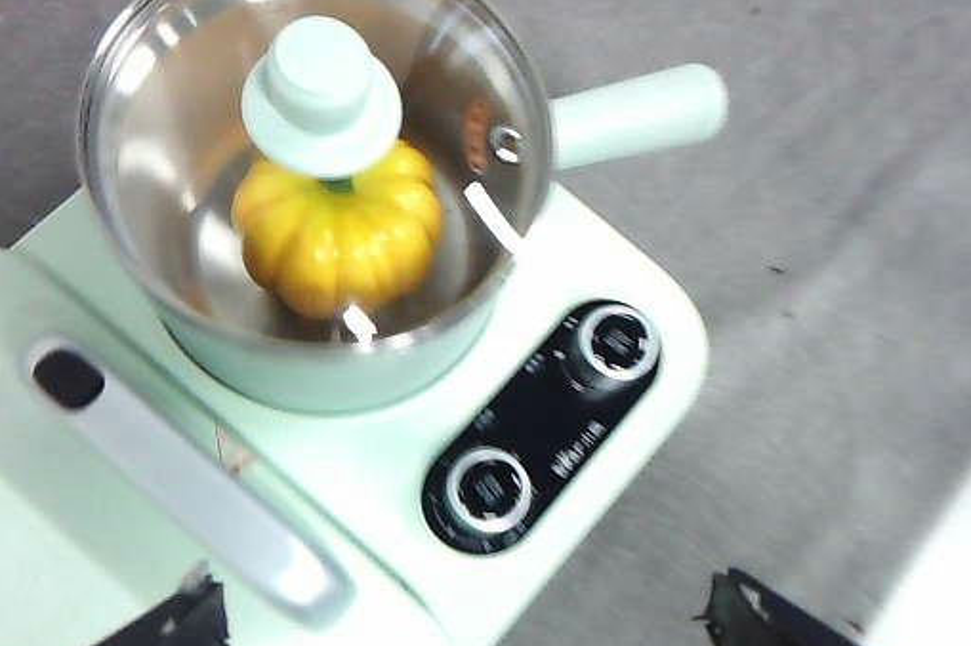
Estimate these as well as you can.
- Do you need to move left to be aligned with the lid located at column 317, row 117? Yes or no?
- yes
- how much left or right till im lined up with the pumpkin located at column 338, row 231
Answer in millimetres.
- 50 millimeters to the left
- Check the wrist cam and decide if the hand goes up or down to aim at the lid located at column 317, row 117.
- up
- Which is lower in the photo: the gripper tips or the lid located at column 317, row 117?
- the gripper tips
